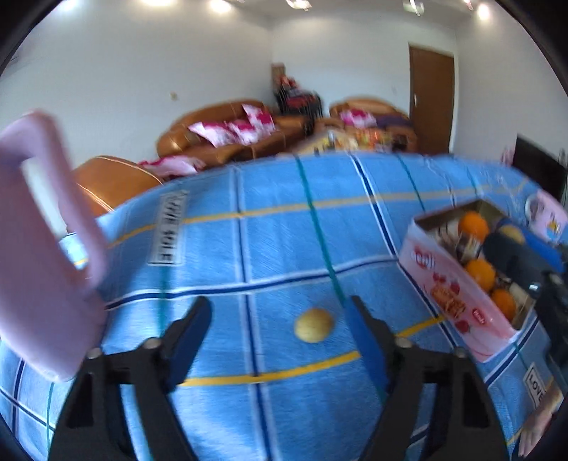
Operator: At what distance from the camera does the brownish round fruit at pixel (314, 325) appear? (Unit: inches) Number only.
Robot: 5.6
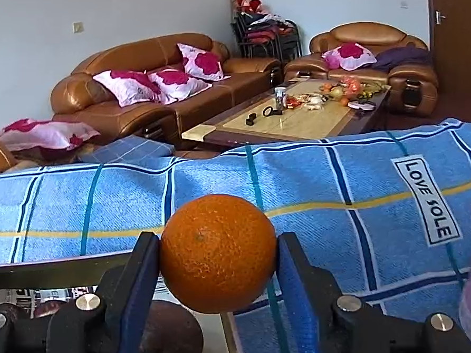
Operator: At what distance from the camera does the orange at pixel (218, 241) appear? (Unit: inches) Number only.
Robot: 4.2
